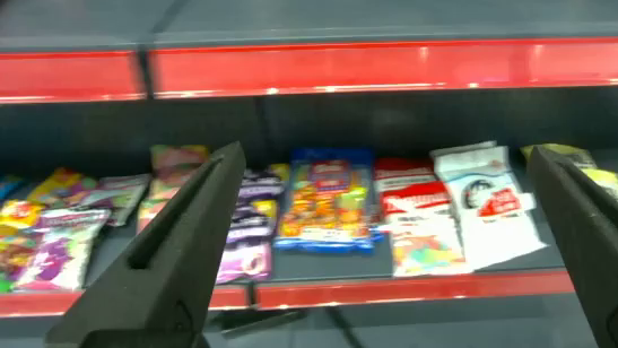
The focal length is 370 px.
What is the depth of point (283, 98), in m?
0.706
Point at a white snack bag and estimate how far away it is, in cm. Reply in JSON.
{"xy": [501, 238], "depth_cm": 63.8}
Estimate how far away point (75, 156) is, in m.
0.780
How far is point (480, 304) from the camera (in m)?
0.992
